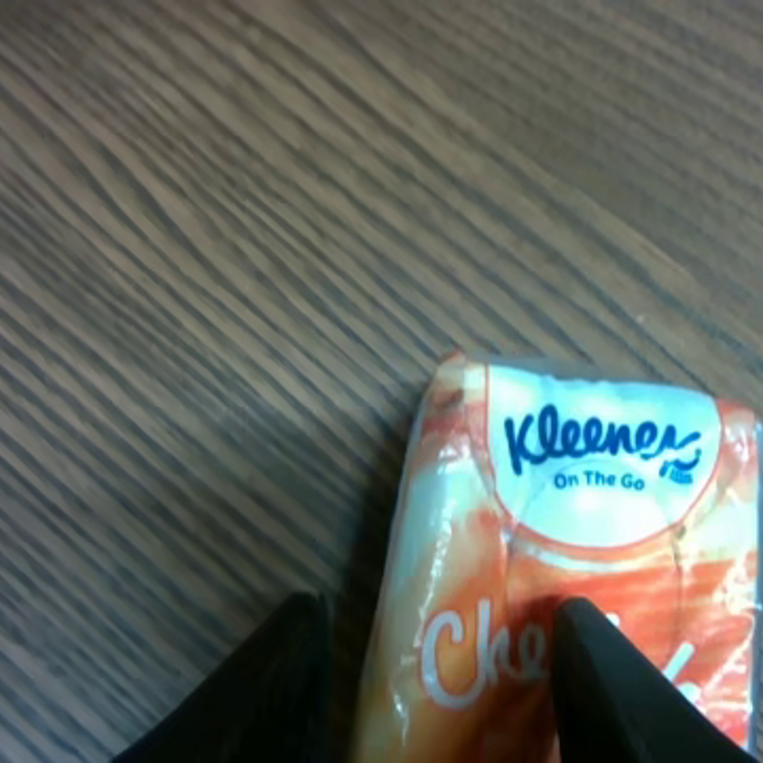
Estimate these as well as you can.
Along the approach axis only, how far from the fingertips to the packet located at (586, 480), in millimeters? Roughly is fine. 10 mm.
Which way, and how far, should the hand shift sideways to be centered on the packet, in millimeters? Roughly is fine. Right by 20 mm.
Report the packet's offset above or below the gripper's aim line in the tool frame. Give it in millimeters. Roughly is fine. Up by 18 mm.
